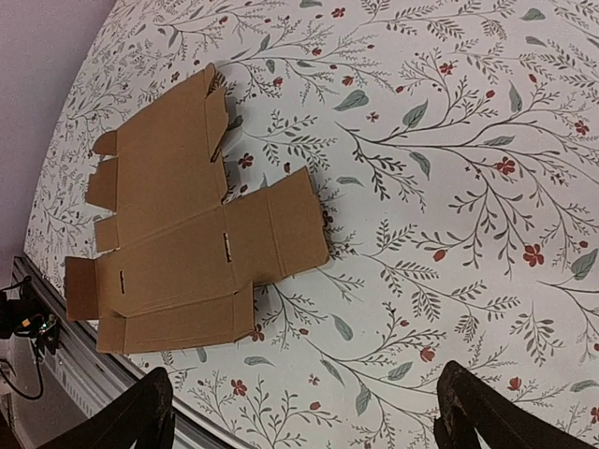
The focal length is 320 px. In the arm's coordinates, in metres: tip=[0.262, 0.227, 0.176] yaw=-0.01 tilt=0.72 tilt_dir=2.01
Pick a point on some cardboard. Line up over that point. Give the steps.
Cardboard: pixel (188, 256)
Going straight down, the gripper lands at: (376, 325)
Error right in the image ≈ -0.192 m
Error up in the image ≈ 0.066 m
Image right, in the arm's axes = (cos(yaw), sin(yaw)) = (cos(-0.01), sin(-0.01)) = (1.000, -0.010)
Image up, in the arm's axes = (-sin(yaw), cos(yaw)) = (0.010, 1.000)
Move = error right × image right + error up × image up = -0.192 × (1.000, -0.010) + 0.066 × (0.010, 1.000) = (-0.191, 0.068) m
Goal = tip + move = (0.262, 0.227) + (-0.191, 0.068) = (0.071, 0.295) m
Length of the move = √((-0.191)² + 0.068²) = 0.203 m
Lined up before moving (within 0.02 m)? 0.203 ≥ 0.02, so no
